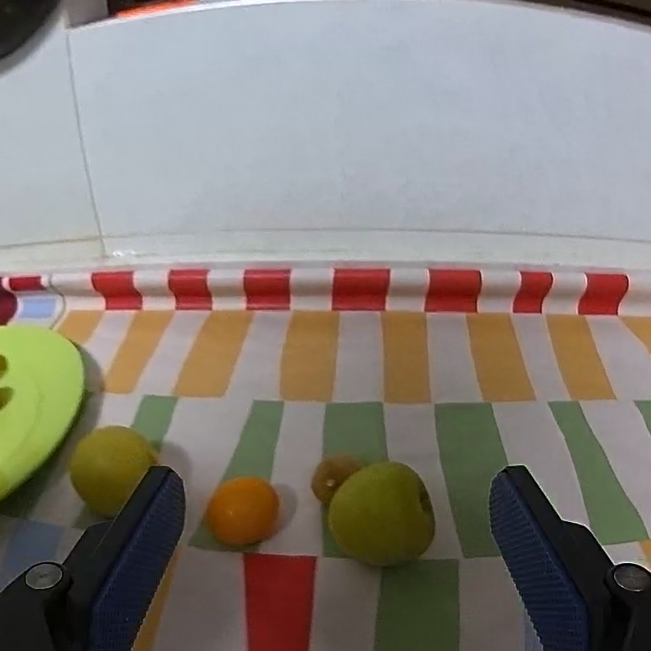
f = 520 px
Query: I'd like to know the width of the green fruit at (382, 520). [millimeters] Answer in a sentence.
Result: The width of the green fruit at (382, 520) is 47 millimeters.
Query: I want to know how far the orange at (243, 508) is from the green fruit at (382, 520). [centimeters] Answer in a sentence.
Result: The orange at (243, 508) and the green fruit at (382, 520) sit about 6.8 centimeters from each other.
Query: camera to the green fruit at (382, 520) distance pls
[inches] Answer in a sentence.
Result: The camera is separated from the green fruit at (382, 520) by 8.3 inches.
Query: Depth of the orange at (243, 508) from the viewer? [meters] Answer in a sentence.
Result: Seen from the camera, the orange at (243, 508) lies at a depth of 0.233 meters.
